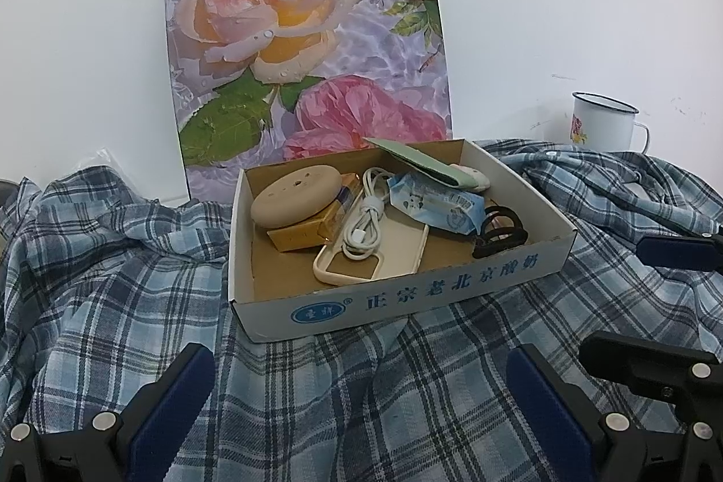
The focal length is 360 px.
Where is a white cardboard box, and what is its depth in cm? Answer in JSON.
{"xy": [408, 302], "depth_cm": 21.5}
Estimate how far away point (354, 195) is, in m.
0.31
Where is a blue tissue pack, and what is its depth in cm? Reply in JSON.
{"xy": [436, 204], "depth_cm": 27.7}
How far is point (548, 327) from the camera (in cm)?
20.4
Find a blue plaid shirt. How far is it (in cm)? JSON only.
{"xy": [339, 431], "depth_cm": 15.1}
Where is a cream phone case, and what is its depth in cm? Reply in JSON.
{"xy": [362, 264], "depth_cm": 26.6}
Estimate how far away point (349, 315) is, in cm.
21.0
